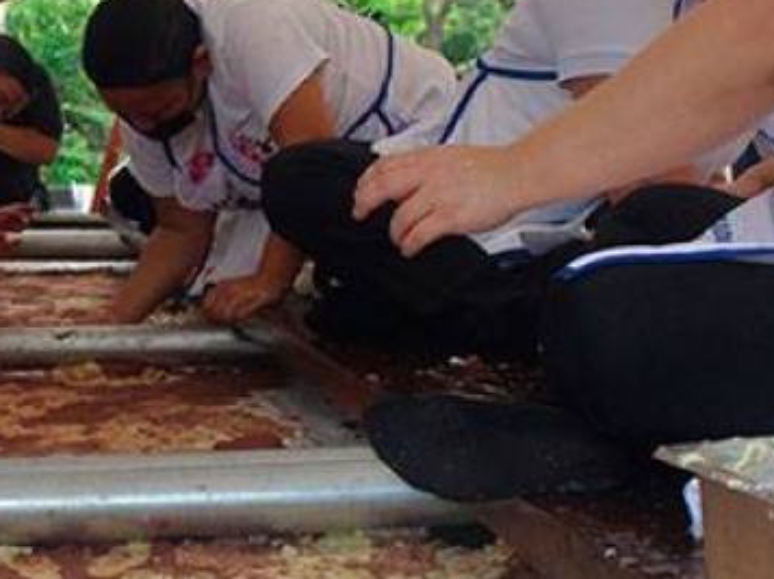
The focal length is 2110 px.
Which would the camera see as farther away: the spot at [590, 3] or the spot at [690, 109]?
[A] the spot at [690, 109]
[B] the spot at [590, 3]
Answer: B
camera to the metal pipe seen at [74, 499] distance pls
[A] 0.61 metres
[B] 1.20 metres
[C] 2.33 metres
Answer: C
What's the range from the camera to the black shoe seen at [491, 447]?
[A] 1.16 metres
[B] 2.15 metres
[C] 0.63 metres
[D] 3.97 metres
Answer: B
Camera-to-spot at [131, 521] range?
[A] 1.12 metres
[B] 2.33 metres
[C] 0.26 metres
[D] 0.54 metres
Answer: B
What's the depth to the spot at [142, 63]?
[A] 3.26 metres
[B] 0.73 metres
[C] 1.55 metres
[D] 6.86 metres
Answer: A
